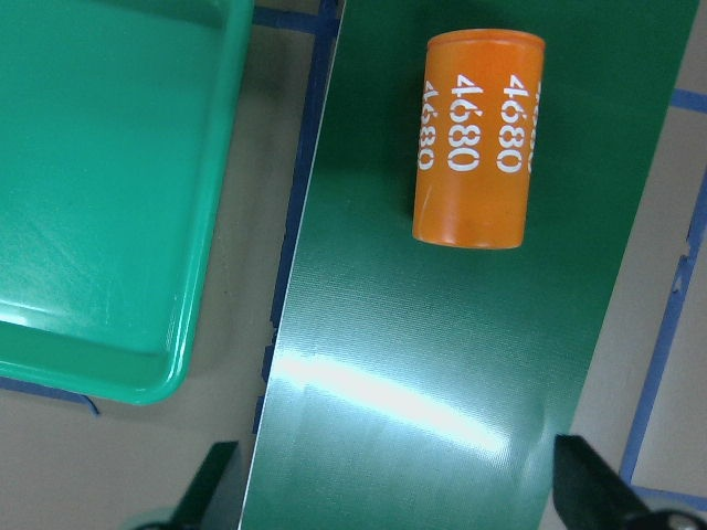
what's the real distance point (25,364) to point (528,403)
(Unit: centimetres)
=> 28.0
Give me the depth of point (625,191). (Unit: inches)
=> 9.2
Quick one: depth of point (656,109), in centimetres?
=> 22.9
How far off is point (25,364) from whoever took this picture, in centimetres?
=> 29.7
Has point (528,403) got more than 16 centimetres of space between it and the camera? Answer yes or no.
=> yes
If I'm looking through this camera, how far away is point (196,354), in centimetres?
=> 31.9
